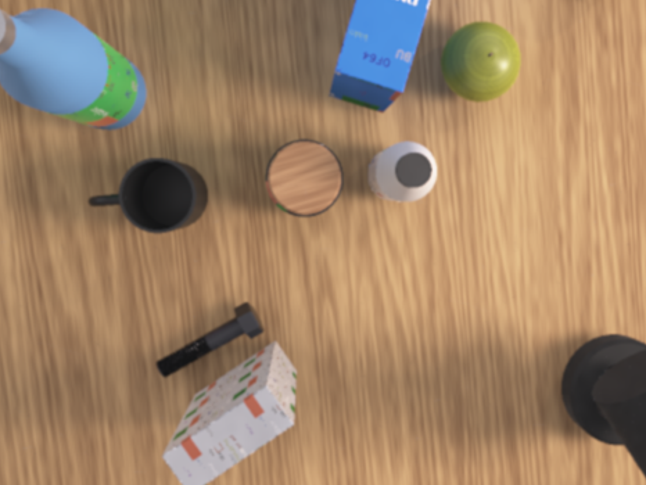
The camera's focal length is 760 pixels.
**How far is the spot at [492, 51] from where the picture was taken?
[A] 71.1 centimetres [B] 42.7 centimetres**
[A] 71.1 centimetres

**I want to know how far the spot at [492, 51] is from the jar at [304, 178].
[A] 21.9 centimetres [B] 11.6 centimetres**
[A] 21.9 centimetres

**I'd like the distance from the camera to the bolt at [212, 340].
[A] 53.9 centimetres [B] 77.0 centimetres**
[B] 77.0 centimetres

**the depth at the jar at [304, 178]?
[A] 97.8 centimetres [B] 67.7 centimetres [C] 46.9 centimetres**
[B] 67.7 centimetres

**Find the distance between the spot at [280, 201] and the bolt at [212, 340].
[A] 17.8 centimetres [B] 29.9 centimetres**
[A] 17.8 centimetres

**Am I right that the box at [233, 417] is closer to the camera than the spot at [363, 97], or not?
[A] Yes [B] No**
[A] Yes

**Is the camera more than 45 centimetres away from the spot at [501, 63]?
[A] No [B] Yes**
[B] Yes

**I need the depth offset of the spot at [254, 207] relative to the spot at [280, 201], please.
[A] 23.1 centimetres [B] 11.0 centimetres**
[B] 11.0 centimetres

